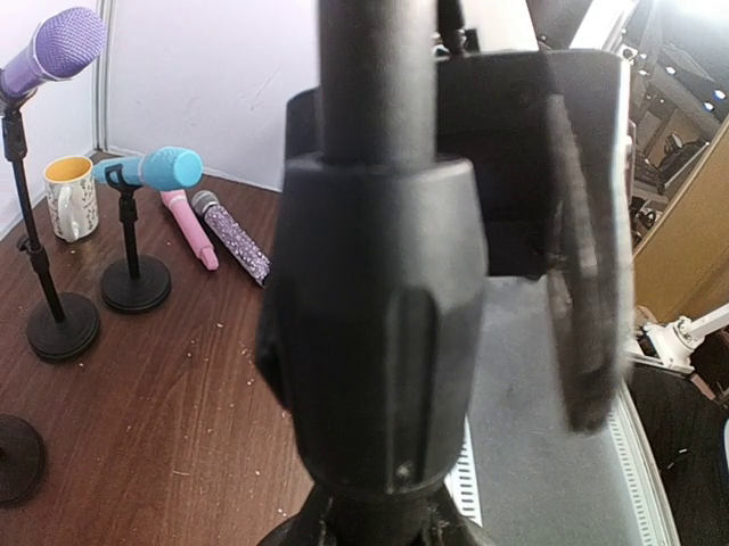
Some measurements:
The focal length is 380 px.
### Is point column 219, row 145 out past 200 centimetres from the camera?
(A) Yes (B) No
B

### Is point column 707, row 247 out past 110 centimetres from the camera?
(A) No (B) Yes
B

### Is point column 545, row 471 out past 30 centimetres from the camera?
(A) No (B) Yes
B

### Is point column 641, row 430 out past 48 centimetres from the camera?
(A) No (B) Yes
B

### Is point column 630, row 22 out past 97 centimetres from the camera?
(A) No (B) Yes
A

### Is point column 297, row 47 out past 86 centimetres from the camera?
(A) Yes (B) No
B

